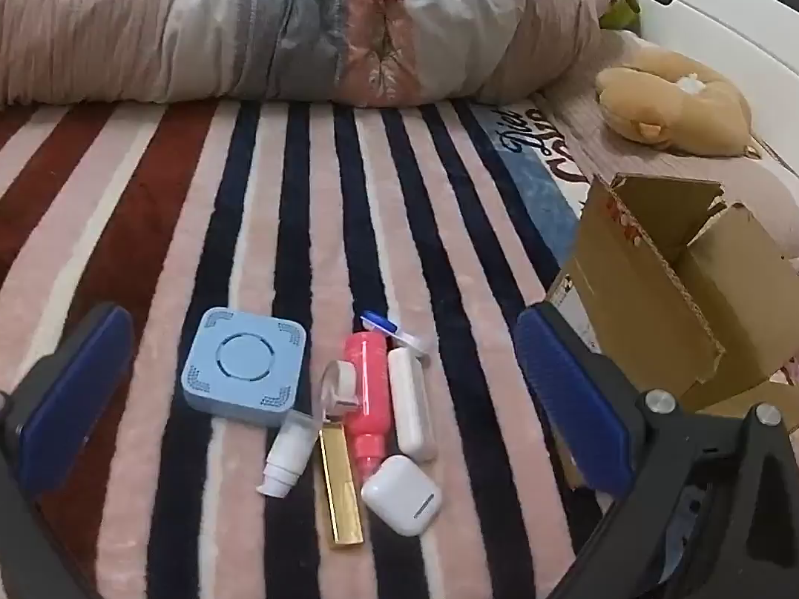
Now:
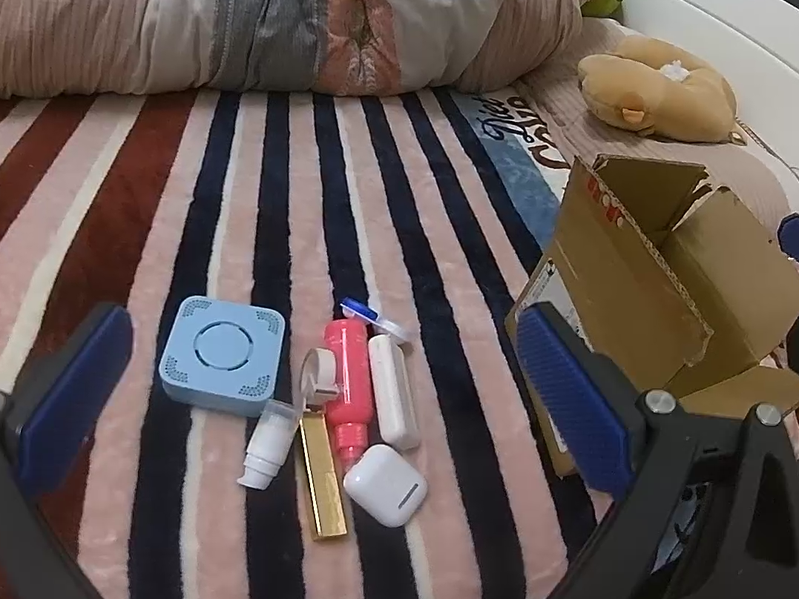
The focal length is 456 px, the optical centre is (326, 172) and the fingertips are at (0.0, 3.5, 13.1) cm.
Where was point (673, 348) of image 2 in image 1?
[686, 366]
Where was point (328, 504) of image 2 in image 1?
[345, 513]
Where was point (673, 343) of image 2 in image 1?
[686, 360]
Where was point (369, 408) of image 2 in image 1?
[387, 419]
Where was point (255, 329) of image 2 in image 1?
[277, 340]
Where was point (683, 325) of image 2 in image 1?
[696, 342]
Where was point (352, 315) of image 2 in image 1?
[372, 328]
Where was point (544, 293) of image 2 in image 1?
[561, 307]
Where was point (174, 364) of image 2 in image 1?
[196, 374]
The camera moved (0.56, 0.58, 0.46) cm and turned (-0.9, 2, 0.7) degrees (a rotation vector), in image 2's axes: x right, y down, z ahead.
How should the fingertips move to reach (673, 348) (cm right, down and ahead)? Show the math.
In image 1: (686, 366)
Lens distortion: too large to triangulate
Depth by eye ≈ 16.4 cm
Right of the camera ≈ 17.1 cm
Down from the camera ≈ 8.7 cm
From the fingertips = (right, down, depth) − fingertips = (17.1, 8.7, 16.4) − (0.0, 3.5, 13.1) = (17.1, 5.2, 3.3) cm
If I closed now, would that point be between the fingertips? no
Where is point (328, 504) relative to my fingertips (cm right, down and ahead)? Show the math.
In image 1: (345, 513)
Lens distortion: too large to triangulate
Depth by eye ≈ 22.3 cm
Right of the camera ≈ 0.1 cm
Down from the camera ≈ 20.1 cm
From the fingertips = (right, down, depth) − fingertips = (0.1, 20.1, 22.3) − (0.0, 3.5, 13.1) = (0.1, 16.6, 9.2) cm
If I closed now, would that point be between the fingertips? no
